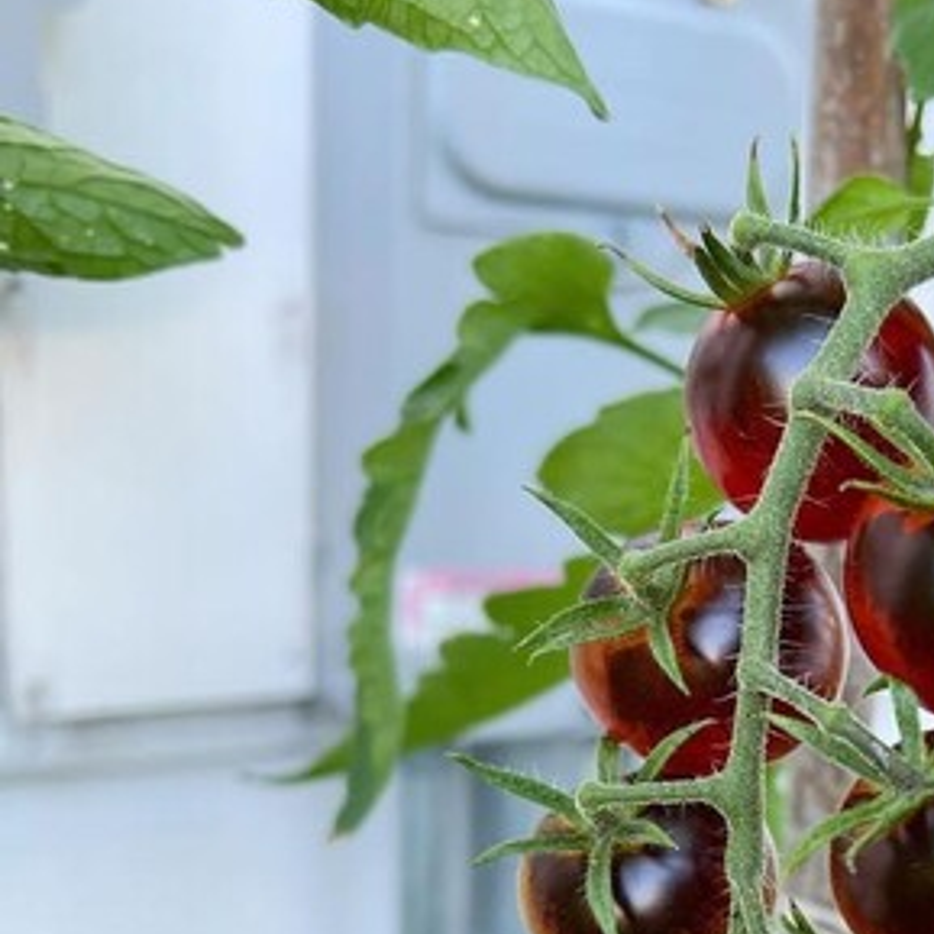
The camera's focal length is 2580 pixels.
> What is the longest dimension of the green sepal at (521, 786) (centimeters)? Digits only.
1.4
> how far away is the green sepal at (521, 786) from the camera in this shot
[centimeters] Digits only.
25.6
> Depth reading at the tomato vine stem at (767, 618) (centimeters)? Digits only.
23.9
